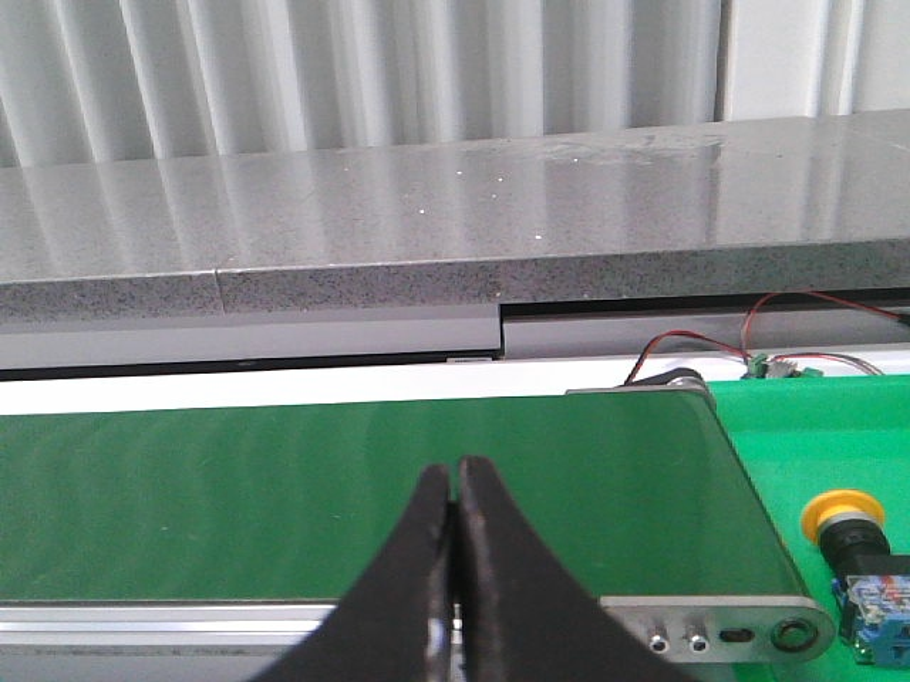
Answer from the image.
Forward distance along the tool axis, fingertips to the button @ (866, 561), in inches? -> 6.3
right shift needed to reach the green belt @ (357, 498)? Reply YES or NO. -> NO
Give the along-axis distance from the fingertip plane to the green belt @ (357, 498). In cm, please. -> 17.5
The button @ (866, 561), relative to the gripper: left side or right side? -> right
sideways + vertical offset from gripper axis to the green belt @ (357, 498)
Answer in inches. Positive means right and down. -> (-1.8, 4.6)
